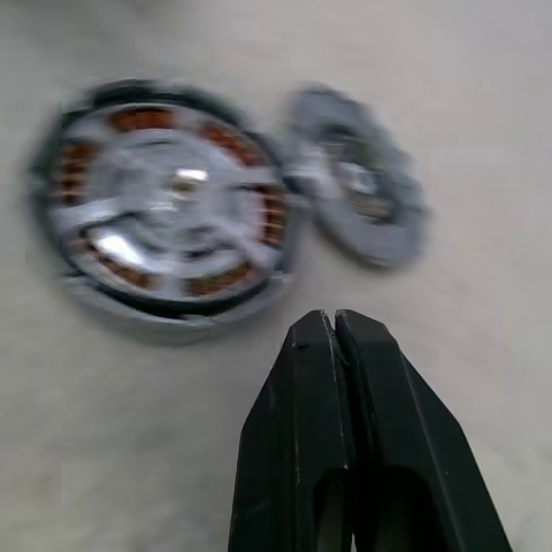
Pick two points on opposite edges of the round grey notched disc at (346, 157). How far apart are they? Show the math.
Actual size ≈ 10.0 cm
Endpoints: (314, 85), (396, 265)
Size in pixels = sqrt((396 - 314)^2 + (265 - 85)^2) = 198 px
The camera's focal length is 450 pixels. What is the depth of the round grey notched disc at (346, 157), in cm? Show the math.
Depth = focal length * actual size / size in pixels = 450 * 10.0 / 198 = 22.7 cm
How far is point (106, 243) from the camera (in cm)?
14.1
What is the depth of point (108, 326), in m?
0.14
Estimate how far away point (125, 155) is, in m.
0.15
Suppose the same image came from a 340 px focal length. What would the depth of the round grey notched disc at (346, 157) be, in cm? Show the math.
Depth = focal length * actual size / size in pixels = 340 * 10.0 / 198 = 17.2 cm
